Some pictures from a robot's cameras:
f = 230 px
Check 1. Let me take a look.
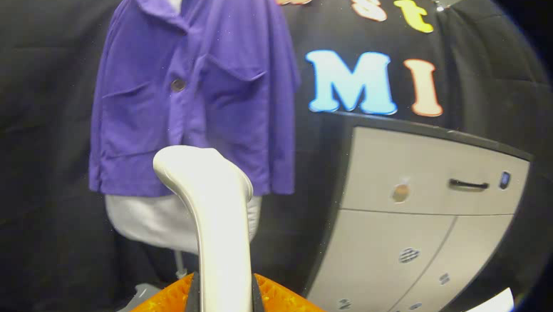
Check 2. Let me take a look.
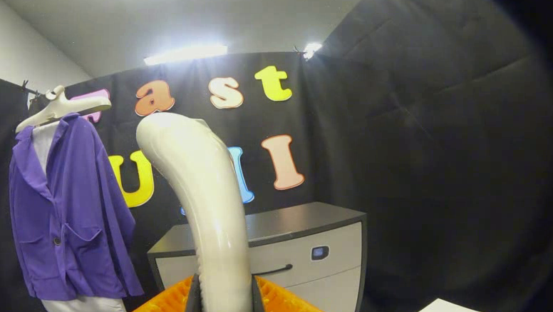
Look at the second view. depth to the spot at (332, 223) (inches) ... 19.0
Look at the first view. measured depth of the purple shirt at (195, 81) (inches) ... 12.7
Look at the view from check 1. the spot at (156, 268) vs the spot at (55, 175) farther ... spot at (156, 268)
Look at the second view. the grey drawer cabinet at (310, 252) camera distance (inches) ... 18.2
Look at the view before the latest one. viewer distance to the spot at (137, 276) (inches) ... 36.4
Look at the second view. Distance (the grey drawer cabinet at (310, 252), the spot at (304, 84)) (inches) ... 42.7
